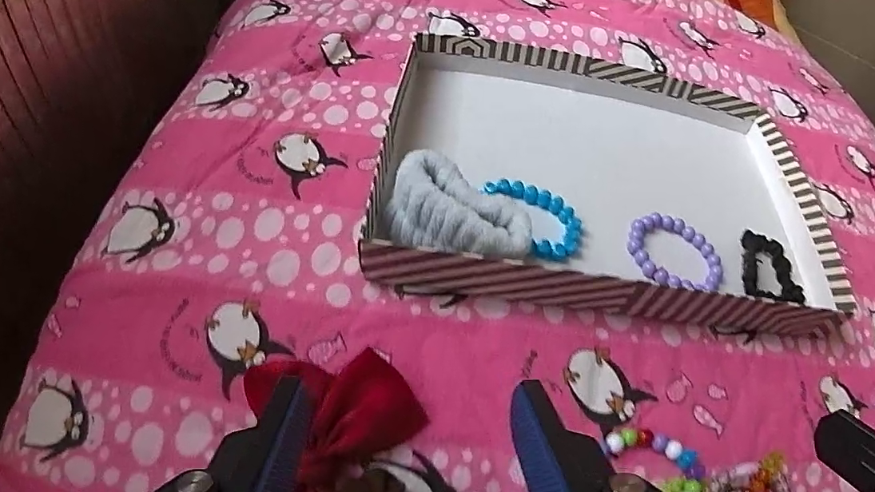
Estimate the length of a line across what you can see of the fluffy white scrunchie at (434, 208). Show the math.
Physical size: about 7.1 cm
Opposite edges: (391, 194), (526, 213)
Apparent size = sqrt((526 - 391)^2 + (213 - 194)^2) = 136 px
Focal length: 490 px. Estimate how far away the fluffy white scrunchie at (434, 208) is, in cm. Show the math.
Distance = focal length * physical size / apparent size = 490 * 7.1 / 136 = 25.6 cm
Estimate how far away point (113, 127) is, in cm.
44.9
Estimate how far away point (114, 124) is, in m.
0.449
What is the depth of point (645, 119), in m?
0.367
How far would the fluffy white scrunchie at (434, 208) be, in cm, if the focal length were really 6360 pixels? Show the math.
Distance = focal length * physical size / apparent size = 6360 * 7.1 / 136 = 332.0 cm
